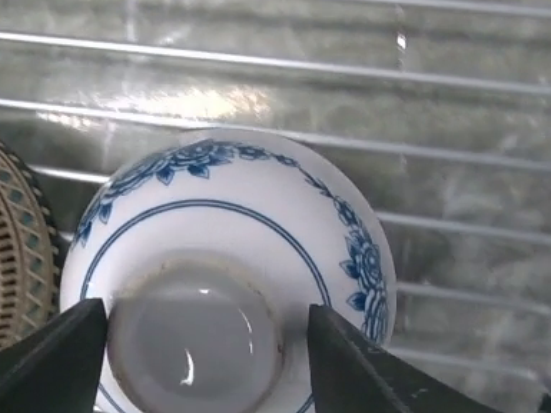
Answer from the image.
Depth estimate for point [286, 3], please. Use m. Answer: 0.233 meters
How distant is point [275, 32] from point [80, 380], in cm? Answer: 16.3 centimeters
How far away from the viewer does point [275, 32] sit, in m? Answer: 0.234 meters
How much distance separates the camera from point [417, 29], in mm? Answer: 231 millimeters
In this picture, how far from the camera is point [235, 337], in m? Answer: 0.136 meters
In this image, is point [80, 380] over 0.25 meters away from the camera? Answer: No
